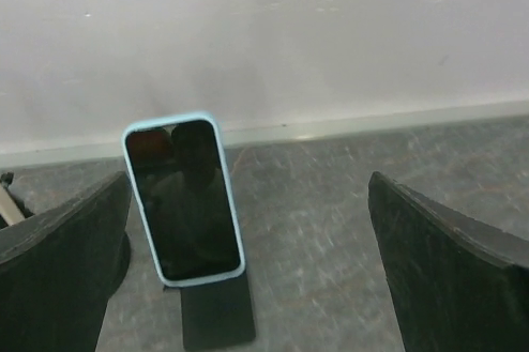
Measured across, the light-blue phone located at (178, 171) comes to 3 inches.
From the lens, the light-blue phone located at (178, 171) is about 13 inches away.
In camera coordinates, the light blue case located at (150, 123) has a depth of 12 inches.
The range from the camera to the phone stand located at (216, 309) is 16 inches.
